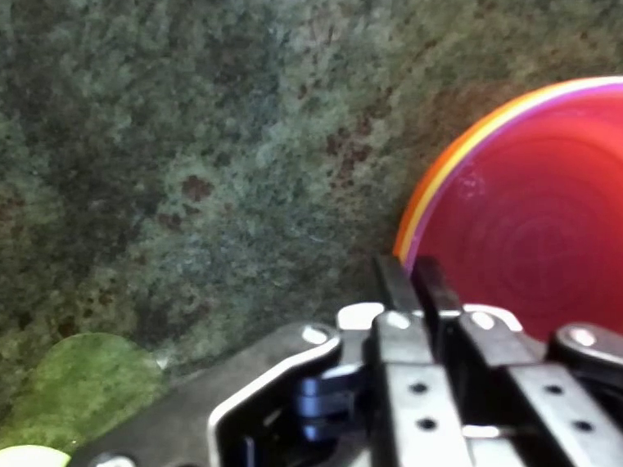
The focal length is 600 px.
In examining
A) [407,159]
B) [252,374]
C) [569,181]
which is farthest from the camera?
[407,159]

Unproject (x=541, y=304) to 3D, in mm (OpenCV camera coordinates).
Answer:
(81, 25, 215)

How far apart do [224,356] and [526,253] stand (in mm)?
119

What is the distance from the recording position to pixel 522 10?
208 millimetres

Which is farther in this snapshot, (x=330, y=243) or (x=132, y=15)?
(x=330, y=243)

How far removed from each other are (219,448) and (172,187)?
14.0 cm

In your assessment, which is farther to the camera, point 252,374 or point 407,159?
point 407,159

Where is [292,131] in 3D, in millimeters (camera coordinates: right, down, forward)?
(-7, -37, 215)

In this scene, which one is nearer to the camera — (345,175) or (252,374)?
(252,374)

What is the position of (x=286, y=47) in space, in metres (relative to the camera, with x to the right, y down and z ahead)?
(-0.009, -0.065, 0.208)

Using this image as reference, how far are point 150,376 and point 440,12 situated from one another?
174 millimetres

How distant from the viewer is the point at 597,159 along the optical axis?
0.19 meters

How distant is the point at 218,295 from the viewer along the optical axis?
229 millimetres

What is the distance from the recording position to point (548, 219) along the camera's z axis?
20.3 cm

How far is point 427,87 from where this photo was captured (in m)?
0.21

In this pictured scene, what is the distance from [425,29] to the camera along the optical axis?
208mm

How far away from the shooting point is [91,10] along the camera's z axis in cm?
20.2

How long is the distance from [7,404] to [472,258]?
0.620 feet

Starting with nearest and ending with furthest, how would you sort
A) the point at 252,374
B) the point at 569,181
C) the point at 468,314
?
the point at 252,374
the point at 468,314
the point at 569,181

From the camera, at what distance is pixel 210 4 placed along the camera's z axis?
0.667 feet

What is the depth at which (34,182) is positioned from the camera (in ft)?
0.71

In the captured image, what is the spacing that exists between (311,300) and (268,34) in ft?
0.32

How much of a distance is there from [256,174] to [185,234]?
3.5 centimetres
